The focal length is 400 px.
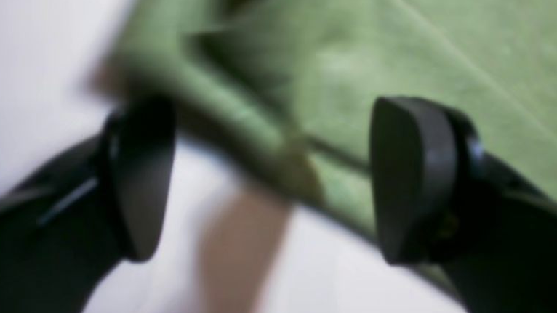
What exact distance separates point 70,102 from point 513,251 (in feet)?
0.40

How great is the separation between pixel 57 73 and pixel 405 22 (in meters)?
0.13

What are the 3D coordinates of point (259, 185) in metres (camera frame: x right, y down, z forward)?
(-0.007, 0.011, 0.146)

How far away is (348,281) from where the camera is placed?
0.16m

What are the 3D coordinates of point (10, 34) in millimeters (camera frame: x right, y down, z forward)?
(-78, -36, 113)

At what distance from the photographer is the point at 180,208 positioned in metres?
0.14

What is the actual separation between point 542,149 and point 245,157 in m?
0.16

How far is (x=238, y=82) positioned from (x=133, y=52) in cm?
3.5

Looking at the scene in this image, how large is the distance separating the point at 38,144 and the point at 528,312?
0.13 m

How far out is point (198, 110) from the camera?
5.27 inches

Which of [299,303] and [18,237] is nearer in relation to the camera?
[18,237]

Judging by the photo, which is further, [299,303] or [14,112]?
[299,303]

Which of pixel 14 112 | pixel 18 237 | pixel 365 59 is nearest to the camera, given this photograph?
pixel 18 237

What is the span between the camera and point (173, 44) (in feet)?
0.42

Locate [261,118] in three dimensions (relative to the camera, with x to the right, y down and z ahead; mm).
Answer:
(-6, -14, 140)

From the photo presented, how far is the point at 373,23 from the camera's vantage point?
0.15 m

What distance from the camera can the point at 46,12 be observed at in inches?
4.57

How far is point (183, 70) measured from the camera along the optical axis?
0.426ft

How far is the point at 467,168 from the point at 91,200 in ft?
0.24

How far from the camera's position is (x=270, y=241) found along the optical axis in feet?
0.49

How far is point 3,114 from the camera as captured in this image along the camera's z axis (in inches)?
4.48

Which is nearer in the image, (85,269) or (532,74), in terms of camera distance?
(85,269)

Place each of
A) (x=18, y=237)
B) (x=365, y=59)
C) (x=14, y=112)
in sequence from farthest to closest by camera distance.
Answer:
(x=365, y=59) > (x=14, y=112) > (x=18, y=237)
